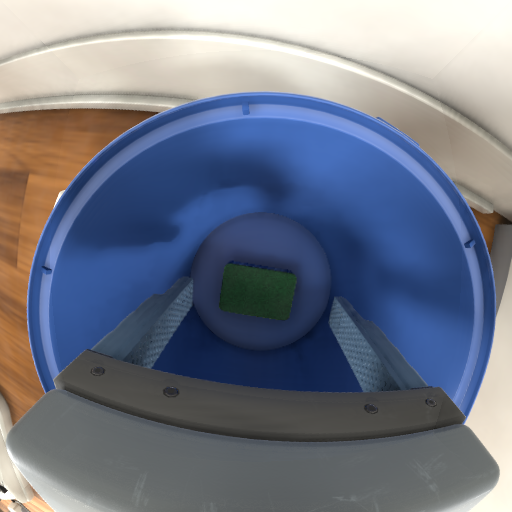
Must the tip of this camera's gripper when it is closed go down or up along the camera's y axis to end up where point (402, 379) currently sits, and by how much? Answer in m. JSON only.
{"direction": "down", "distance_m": 0.018}

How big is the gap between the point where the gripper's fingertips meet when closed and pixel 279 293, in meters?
0.133

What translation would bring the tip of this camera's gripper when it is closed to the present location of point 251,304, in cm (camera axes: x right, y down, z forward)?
(-1.1, 2.7, 13.2)

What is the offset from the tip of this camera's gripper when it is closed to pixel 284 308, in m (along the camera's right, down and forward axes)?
(0.032, 0.032, 0.132)

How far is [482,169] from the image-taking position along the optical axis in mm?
242

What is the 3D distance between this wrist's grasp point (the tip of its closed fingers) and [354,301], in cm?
14.1

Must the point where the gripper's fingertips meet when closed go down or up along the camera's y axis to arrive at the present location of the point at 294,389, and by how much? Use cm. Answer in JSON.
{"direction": "down", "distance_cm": 12.1}

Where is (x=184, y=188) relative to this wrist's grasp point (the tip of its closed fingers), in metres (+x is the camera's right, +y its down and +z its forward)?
(-0.057, -0.085, -0.026)

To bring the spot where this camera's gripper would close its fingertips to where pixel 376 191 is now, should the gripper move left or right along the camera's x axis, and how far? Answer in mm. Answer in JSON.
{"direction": "right", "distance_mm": 70}

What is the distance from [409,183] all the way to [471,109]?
0.172 m

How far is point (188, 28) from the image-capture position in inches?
6.81

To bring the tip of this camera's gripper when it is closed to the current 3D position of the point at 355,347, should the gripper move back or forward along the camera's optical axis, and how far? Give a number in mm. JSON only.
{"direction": "back", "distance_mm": 62}

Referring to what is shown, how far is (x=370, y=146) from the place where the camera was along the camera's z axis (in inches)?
4.31

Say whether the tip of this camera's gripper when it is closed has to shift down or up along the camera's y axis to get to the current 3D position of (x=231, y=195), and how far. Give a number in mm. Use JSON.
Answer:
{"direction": "up", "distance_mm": 94}

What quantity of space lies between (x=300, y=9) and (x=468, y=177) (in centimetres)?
32.8

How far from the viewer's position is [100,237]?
0.474 ft

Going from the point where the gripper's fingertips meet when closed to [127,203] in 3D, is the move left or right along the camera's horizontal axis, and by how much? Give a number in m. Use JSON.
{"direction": "left", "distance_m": 0.084}

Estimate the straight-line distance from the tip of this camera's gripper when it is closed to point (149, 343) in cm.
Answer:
10.7

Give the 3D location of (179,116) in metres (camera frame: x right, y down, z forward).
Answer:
(-0.035, -0.063, 0.103)

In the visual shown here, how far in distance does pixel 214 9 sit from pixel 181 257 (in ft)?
0.887
